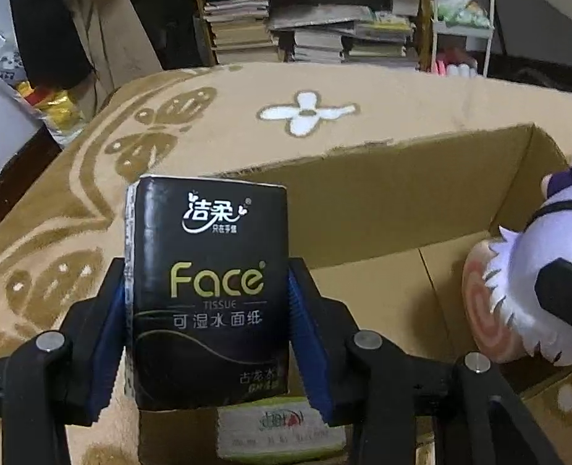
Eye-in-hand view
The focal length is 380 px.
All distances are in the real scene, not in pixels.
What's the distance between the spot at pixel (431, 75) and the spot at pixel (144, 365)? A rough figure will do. around 52 centimetres
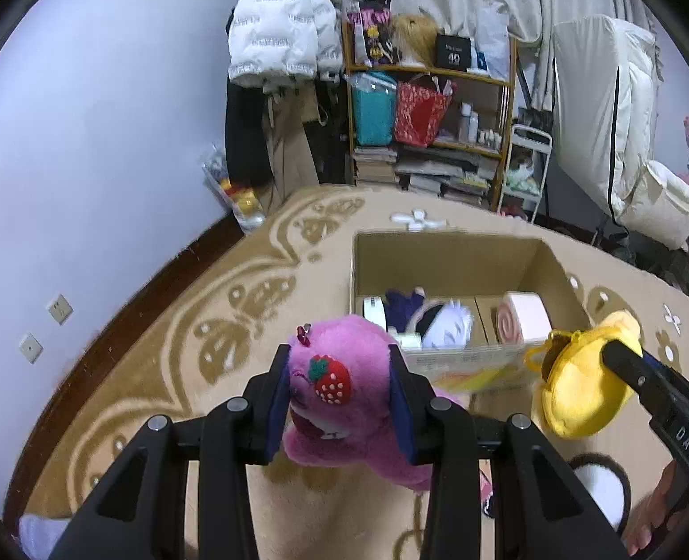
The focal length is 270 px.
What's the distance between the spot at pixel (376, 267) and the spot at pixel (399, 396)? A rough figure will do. around 24 centimetres
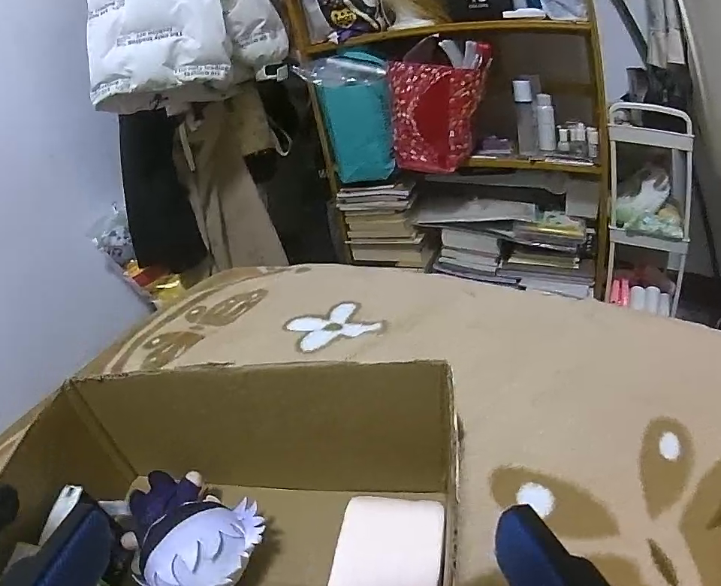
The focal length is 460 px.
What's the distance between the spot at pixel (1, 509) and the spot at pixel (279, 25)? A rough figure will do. around 109 centimetres
